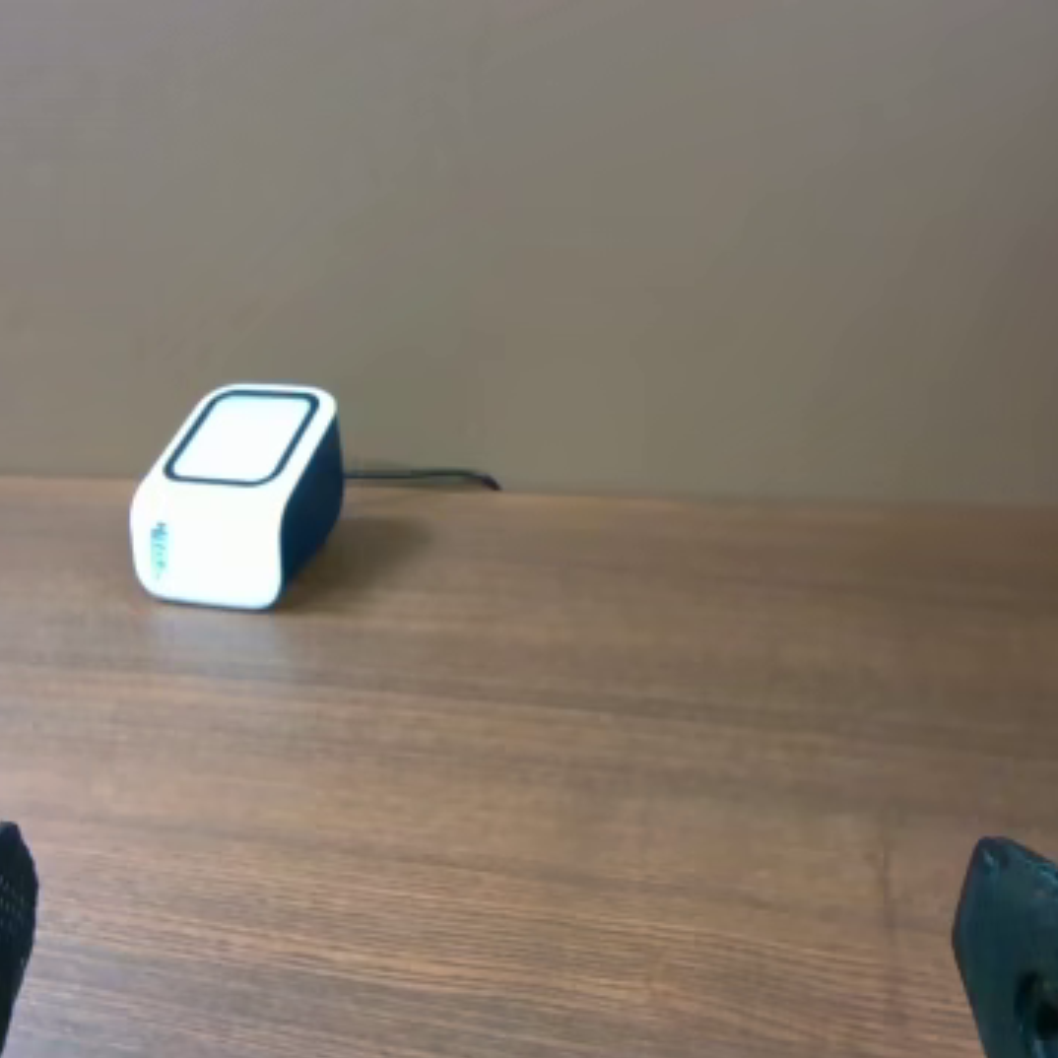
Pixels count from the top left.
If the image is split into two equal columns numbered 0 and 1 from the left, which holds the white barcode scanner, column 1 or column 0? -> column 0
If this photo were rotated 90 degrees clockwise, would the white barcode scanner end up nearer the bottom or top? -> top
